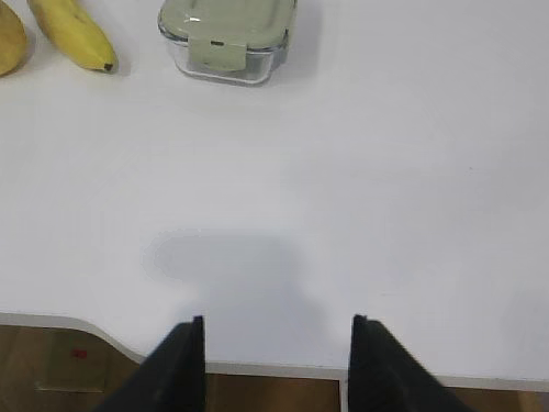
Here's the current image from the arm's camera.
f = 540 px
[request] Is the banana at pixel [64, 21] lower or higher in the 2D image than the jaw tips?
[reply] higher
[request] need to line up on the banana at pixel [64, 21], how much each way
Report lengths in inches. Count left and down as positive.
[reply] 6.6, -2.1
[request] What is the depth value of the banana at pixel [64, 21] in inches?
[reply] 17.5
